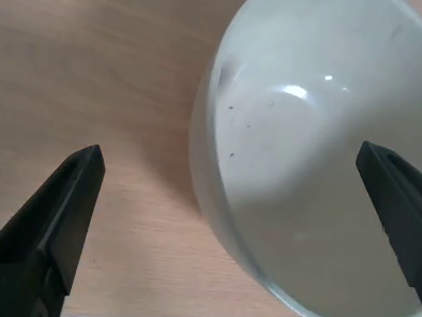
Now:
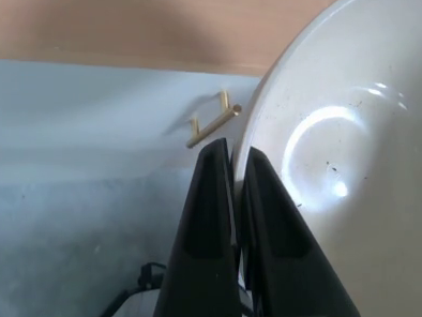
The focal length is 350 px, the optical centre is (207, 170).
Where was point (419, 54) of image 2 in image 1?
out of view
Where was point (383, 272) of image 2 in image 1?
out of view
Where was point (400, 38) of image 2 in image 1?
out of view
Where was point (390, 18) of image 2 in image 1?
out of view
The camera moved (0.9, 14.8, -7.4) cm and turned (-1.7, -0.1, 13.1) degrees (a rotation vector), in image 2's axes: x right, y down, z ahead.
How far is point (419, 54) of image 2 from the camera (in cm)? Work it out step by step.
Match in image 1: out of view, so can't triangulate
Depth: about 13.9 cm
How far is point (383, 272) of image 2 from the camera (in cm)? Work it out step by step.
Match in image 1: out of view, so can't triangulate
Depth: about 15.9 cm
